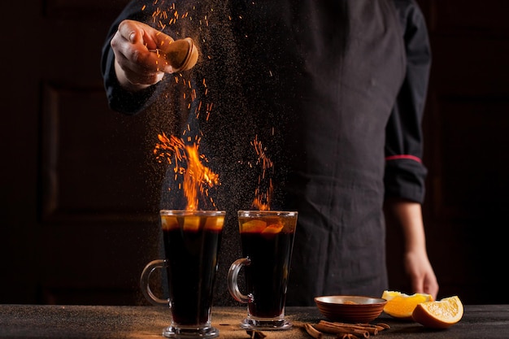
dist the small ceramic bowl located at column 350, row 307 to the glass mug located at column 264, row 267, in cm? They're about 12.0 centimetres apart.
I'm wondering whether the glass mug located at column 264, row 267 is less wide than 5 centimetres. No
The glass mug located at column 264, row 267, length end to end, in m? About 0.151 metres.
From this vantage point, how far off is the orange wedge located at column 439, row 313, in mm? Estimated at 1279 millimetres.
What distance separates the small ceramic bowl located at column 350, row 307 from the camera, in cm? It's 129.3 centimetres away.
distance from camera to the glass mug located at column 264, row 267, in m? About 1.297 metres from the camera.
